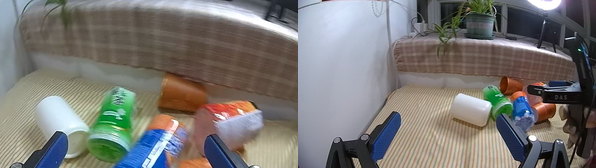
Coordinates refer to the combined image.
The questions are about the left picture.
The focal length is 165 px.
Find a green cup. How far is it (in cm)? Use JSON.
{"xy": [113, 126], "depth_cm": 22.7}
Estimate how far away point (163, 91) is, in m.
0.291
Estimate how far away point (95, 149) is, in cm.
22.5
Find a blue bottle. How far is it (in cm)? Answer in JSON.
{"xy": [149, 166], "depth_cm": 17.6}
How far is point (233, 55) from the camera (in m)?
0.249
